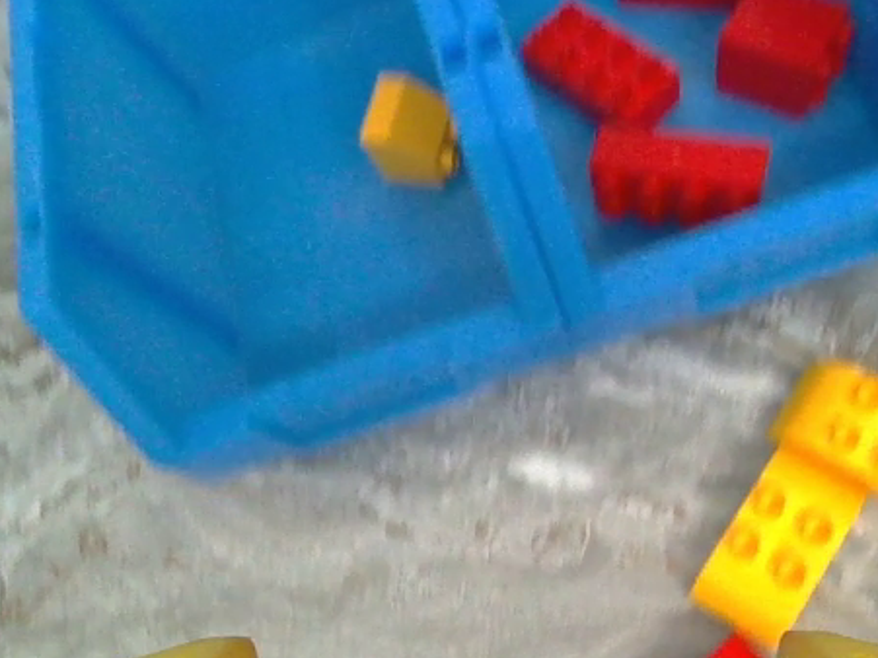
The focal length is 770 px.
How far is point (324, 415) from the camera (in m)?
0.269
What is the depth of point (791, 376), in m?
0.282
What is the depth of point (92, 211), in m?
0.264
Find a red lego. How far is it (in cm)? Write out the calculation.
Pixel: (577, 53)
Edges: (538, 27), (667, 112)
Span in the image = sqrt((667 - 538)^2 + (112 - 27)^2) = 154 px
Physical span ≈ 6.8 cm
Depth = focal length * physical span / span in the image = 770 * 6.8 / 154 = 34.0 cm
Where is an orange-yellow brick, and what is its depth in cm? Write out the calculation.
Pixel: (758, 579)
Edges: (731, 623), (825, 471)
Span in the image = sqrt((825 - 731)^2 + (623 - 471)^2) = 179 px
Physical span ≈ 6.0 cm
Depth = focal length * physical span / span in the image = 770 * 6.0 / 179 = 25.8 cm
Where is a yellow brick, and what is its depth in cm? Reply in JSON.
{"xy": [875, 433], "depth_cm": 25.1}
